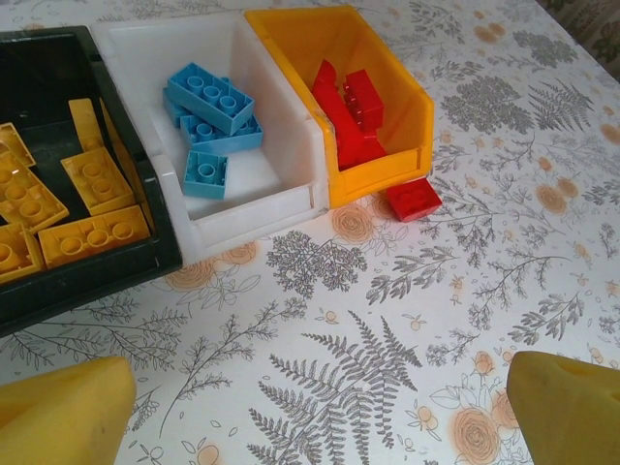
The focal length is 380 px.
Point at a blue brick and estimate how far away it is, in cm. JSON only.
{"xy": [227, 110], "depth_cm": 30.5}
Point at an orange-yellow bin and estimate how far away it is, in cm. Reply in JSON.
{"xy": [302, 38], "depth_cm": 35.7}
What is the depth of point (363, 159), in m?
0.337
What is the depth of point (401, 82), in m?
0.343
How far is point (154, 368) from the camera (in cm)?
24.6
